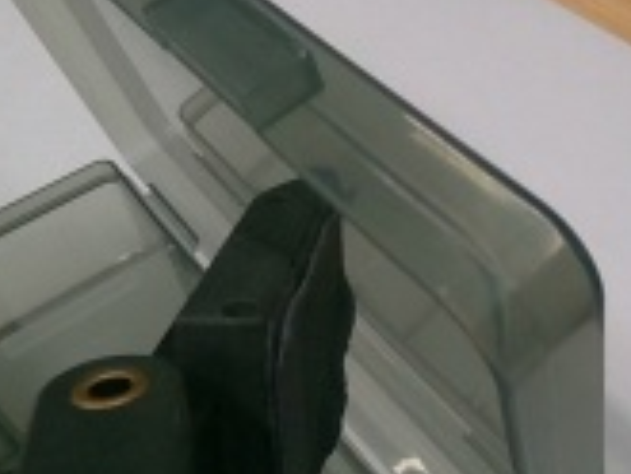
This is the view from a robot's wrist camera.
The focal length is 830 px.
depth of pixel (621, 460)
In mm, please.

About 222 millimetres.

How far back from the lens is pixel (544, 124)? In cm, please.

About 31 centimetres.

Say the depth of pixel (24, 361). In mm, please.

About 237 millimetres.

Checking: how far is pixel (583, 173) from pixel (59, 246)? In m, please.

About 0.18 metres.

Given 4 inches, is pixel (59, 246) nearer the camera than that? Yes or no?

No.

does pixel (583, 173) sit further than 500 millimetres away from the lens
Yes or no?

No.

